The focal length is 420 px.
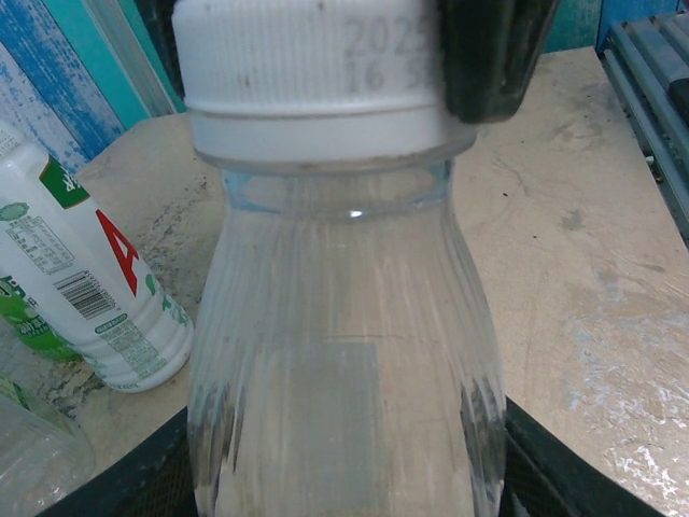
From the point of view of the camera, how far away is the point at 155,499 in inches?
2.38

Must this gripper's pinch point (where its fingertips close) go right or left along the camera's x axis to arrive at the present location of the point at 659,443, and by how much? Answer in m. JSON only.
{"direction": "right", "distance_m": 0.136}

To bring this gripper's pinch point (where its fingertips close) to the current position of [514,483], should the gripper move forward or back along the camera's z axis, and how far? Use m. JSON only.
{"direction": "back", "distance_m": 0.027}

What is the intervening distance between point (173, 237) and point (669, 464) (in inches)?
15.89

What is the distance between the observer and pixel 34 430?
0.216 meters

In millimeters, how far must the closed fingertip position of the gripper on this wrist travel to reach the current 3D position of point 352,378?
41

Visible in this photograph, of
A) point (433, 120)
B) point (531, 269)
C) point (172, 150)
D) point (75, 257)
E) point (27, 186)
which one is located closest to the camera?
point (433, 120)

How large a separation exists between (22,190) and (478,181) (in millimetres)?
311

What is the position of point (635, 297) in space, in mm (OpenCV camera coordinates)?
(164, 22, 236)

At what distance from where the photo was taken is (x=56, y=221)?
0.661 feet

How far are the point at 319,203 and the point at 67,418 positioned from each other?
0.295 m

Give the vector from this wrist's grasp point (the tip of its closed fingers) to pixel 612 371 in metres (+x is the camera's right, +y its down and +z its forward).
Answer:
(0.133, 0.023, 0.114)

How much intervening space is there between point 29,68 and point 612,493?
0.775m

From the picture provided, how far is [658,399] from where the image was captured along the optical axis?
0.194 metres

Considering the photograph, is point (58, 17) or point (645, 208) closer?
point (645, 208)

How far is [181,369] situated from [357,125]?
0.279m

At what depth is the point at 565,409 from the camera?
0.661ft

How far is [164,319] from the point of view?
265 millimetres

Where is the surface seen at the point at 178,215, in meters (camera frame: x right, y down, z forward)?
(-0.178, -0.046, 0.444)

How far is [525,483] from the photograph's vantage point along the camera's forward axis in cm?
6.4

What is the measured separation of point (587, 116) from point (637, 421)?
29.9cm

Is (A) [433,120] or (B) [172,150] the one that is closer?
(A) [433,120]

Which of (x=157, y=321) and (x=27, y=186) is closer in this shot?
(x=27, y=186)

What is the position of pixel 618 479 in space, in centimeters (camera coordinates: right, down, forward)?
(11.5, 9.3, 17.5)

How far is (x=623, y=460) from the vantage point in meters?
0.180

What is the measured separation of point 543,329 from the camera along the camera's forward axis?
0.237 m

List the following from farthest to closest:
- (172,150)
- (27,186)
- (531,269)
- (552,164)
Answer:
(172,150) > (552,164) > (531,269) > (27,186)
